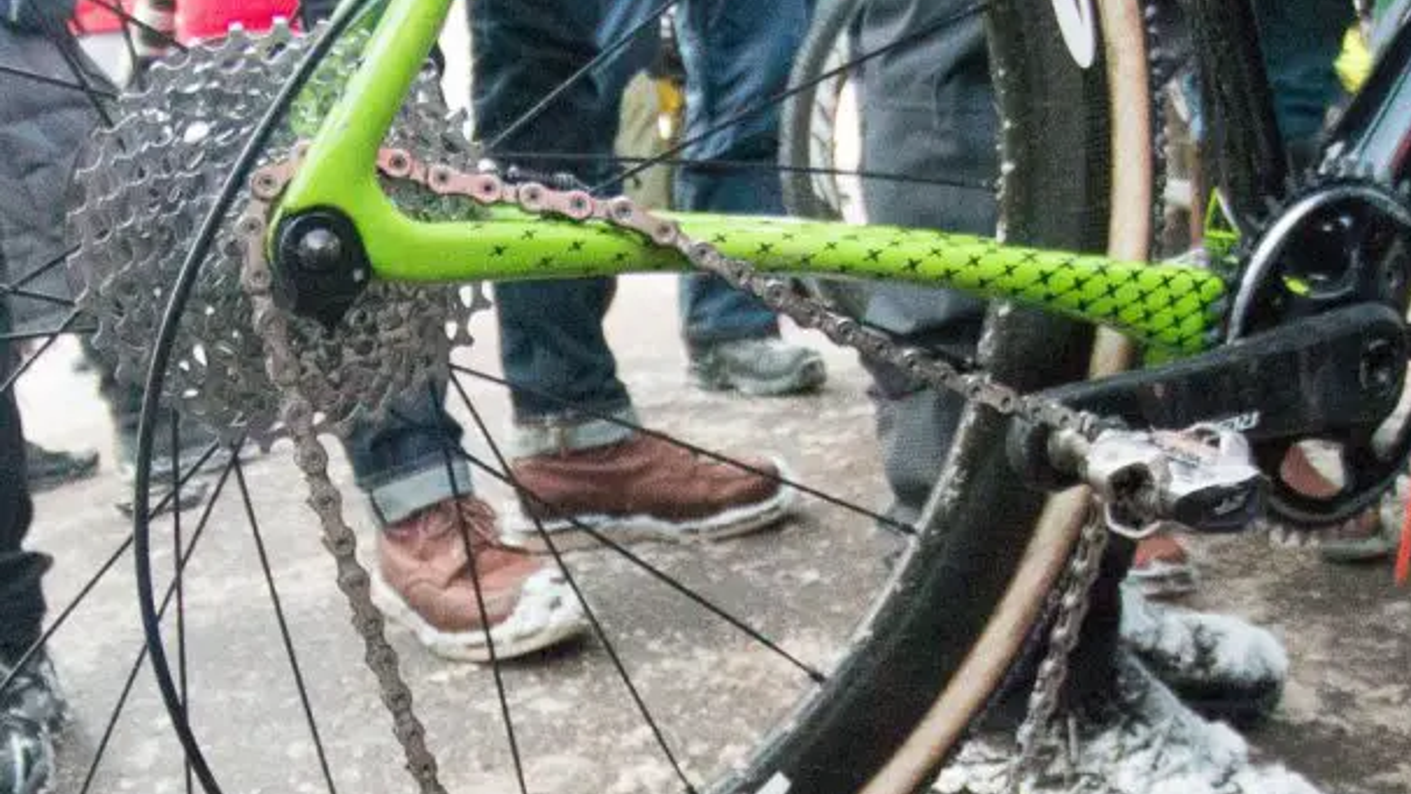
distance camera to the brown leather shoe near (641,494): 6 feet
